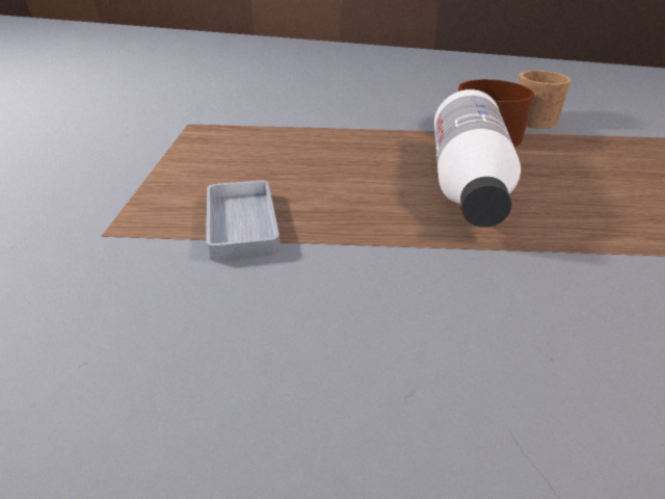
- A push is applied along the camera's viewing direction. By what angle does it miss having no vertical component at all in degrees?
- 36 degrees.
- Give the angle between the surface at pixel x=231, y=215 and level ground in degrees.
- 0 degrees.
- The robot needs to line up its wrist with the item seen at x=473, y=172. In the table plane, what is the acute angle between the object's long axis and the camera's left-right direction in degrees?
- 82 degrees.
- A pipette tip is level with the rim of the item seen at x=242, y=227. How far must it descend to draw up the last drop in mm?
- 10 mm.
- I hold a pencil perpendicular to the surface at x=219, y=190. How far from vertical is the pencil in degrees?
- 87 degrees.
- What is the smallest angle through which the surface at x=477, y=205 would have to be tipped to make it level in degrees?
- 90 degrees.
